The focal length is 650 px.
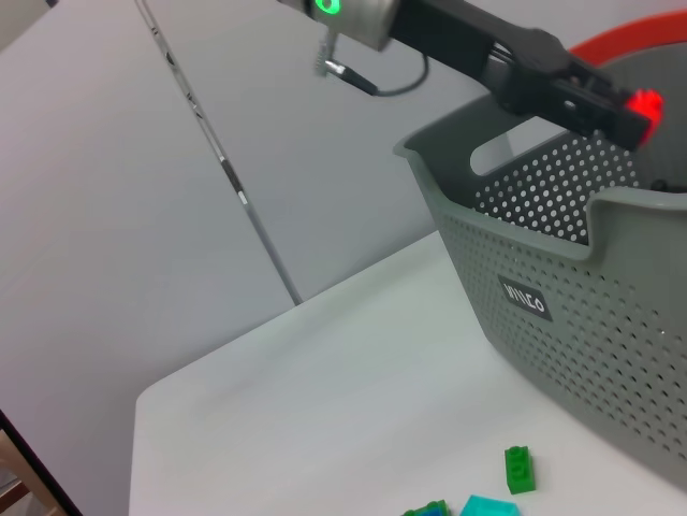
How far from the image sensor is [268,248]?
82.3 centimetres

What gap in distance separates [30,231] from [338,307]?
36.6 cm

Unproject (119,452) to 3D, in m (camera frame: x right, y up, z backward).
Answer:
(-0.306, -0.254, -0.872)

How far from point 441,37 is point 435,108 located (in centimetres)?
42.0

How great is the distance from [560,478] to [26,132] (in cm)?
64.0

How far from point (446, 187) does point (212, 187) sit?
337 mm

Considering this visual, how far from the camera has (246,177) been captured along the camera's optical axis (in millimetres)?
790

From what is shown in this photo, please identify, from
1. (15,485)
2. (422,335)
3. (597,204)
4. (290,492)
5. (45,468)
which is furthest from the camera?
(15,485)

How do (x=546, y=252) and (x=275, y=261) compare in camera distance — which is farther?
(x=275, y=261)

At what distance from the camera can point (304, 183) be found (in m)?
0.81

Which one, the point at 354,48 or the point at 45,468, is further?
the point at 45,468

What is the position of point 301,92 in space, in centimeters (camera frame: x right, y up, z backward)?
(-5.8, 19.9, -77.3)

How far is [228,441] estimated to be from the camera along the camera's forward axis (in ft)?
2.05

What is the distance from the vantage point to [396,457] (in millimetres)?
498

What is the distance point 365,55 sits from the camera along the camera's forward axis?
776 mm

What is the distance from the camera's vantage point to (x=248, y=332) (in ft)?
2.74

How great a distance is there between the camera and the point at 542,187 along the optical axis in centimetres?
58.8

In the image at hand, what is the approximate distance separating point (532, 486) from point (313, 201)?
486mm

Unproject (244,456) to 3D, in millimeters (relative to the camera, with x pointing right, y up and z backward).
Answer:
(-96, -176, -590)

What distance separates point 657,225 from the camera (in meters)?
0.26

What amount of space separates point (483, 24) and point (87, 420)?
0.71m

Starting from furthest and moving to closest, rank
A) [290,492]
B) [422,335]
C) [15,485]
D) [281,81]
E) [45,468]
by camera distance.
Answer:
1. [15,485]
2. [45,468]
3. [281,81]
4. [422,335]
5. [290,492]

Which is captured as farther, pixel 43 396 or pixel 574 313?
pixel 43 396
